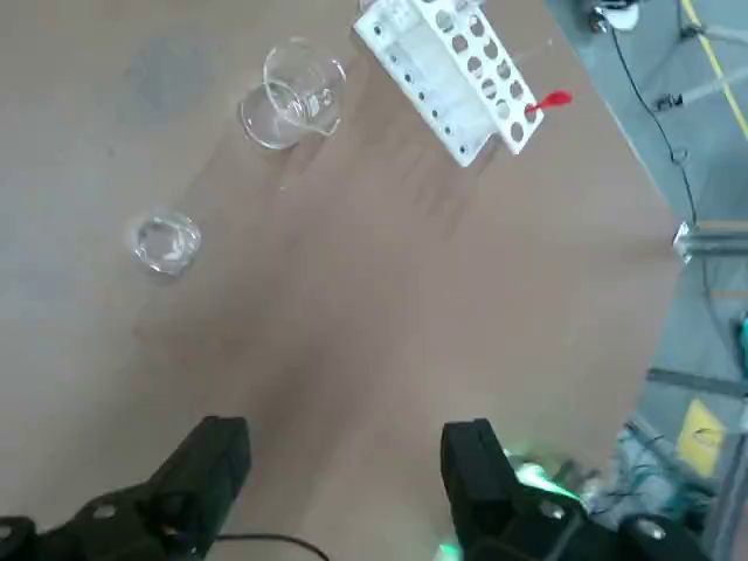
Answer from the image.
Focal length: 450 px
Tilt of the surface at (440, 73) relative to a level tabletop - 81 degrees
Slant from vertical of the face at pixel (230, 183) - 90 degrees
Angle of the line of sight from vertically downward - 30 degrees
